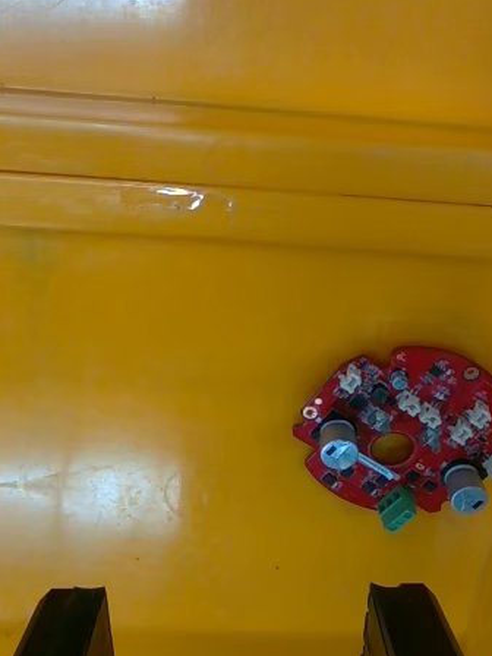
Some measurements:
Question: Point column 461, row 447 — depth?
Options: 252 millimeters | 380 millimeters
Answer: 252 millimeters

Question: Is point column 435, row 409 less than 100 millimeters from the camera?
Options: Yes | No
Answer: No

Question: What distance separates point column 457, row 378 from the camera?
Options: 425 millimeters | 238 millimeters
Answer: 238 millimeters

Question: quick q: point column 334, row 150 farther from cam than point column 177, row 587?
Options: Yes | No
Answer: No

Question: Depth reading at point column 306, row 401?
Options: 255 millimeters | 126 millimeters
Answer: 255 millimeters

